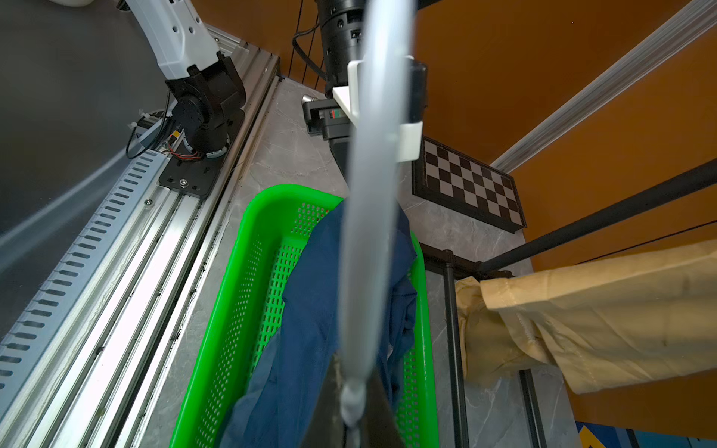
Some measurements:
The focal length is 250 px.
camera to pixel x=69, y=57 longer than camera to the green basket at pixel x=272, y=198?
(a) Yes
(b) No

a

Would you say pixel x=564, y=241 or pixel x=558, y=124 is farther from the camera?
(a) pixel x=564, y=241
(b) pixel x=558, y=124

b

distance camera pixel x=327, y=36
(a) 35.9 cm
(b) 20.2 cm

b

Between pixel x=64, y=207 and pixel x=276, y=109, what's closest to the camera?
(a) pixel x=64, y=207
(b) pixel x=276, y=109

a

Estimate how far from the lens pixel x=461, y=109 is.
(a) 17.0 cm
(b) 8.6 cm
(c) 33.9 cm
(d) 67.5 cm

d

